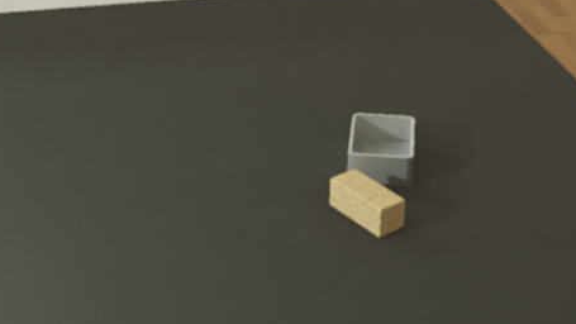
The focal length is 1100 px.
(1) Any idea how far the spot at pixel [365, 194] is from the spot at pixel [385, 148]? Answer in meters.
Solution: 0.108 metres
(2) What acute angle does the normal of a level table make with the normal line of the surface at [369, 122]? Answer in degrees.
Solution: 89 degrees
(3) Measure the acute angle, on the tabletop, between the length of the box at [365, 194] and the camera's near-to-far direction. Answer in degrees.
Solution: 39 degrees
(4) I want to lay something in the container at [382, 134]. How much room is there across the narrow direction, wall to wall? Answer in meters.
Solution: 0.045 metres
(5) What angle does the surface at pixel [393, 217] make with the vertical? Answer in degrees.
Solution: 0 degrees
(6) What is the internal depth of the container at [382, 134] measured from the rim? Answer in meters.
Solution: 0.023 metres
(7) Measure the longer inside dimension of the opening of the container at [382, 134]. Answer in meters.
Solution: 0.063 metres
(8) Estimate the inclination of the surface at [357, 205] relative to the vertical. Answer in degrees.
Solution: 1 degree
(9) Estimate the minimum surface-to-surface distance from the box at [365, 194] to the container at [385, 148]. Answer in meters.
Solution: 0.018 metres
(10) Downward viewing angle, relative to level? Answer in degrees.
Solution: 30 degrees
